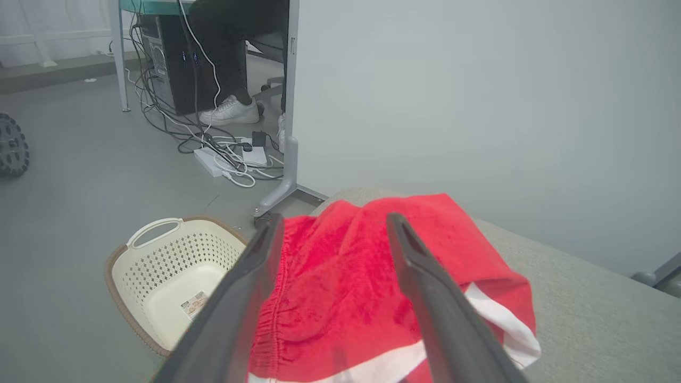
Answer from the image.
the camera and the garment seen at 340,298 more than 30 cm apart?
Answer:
no
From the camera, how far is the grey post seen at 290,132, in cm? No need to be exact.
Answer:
81
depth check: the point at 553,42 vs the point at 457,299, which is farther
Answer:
point at 553,42
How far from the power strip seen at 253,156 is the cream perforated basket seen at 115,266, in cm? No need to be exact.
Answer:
72
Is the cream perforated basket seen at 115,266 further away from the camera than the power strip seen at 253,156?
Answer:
no
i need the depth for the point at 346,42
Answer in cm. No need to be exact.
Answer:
60
